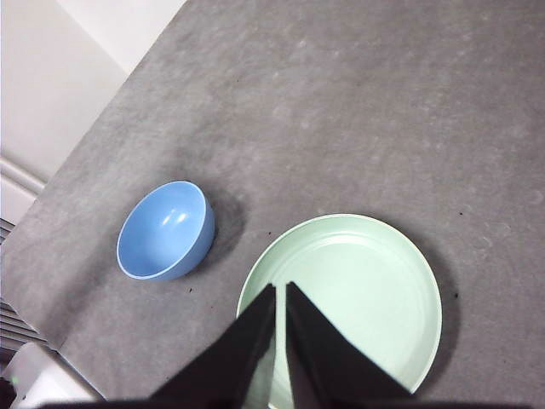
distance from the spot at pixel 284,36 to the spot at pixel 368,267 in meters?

0.464 m

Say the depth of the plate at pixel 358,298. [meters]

0.378 m

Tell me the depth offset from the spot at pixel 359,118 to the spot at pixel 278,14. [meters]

0.220 m

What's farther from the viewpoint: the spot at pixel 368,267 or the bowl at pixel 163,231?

the bowl at pixel 163,231

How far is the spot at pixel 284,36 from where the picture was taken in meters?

0.674 m

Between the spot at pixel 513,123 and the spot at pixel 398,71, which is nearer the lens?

the spot at pixel 513,123

